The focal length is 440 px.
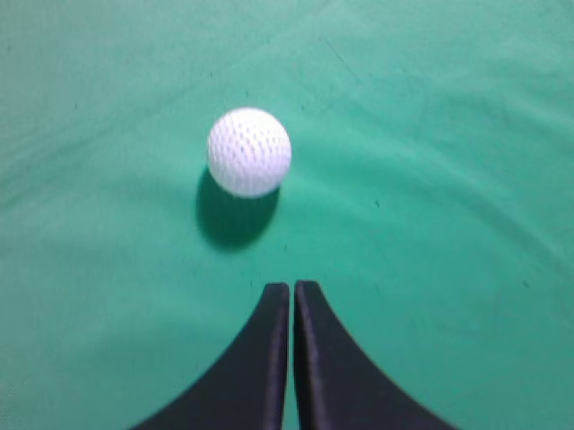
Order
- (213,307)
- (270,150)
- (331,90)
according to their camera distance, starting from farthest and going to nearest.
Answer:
(331,90) → (213,307) → (270,150)

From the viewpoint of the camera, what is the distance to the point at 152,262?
0.709 ft

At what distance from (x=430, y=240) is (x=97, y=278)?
0.552 ft

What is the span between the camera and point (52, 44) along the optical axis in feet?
0.740

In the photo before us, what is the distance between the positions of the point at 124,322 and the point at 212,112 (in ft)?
0.367

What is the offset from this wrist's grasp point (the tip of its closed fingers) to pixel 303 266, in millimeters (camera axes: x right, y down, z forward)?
(6, 2, 103)

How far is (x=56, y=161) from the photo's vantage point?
0.714ft

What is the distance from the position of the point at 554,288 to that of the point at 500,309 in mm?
33

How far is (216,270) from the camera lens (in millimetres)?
219

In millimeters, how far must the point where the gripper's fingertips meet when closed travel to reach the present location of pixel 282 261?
102

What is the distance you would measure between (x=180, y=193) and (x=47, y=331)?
0.088 metres

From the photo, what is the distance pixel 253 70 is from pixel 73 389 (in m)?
0.178

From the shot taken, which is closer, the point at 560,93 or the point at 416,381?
the point at 416,381

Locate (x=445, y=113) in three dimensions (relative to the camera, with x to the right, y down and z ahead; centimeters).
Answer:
(8.7, -4.8, 24.4)

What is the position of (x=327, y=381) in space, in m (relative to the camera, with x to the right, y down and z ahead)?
(0.007, 0.030, 0.073)

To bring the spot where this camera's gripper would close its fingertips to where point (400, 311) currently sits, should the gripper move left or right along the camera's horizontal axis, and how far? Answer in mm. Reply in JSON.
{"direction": "right", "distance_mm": 56}

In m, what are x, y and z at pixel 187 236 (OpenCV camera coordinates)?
(-0.049, 0.018, 0.219)

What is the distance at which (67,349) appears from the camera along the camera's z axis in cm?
20.7

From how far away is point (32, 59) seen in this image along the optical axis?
0.732 feet

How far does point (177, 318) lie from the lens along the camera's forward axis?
0.214 m

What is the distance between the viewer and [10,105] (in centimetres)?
21.9

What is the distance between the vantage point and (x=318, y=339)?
0.087 meters

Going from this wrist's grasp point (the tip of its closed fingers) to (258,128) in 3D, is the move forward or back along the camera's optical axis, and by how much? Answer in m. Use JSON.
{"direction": "forward", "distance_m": 0.072}

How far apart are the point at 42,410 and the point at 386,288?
171 millimetres

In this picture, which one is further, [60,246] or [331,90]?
[331,90]

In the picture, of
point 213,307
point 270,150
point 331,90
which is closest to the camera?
point 270,150

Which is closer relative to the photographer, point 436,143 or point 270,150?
point 270,150
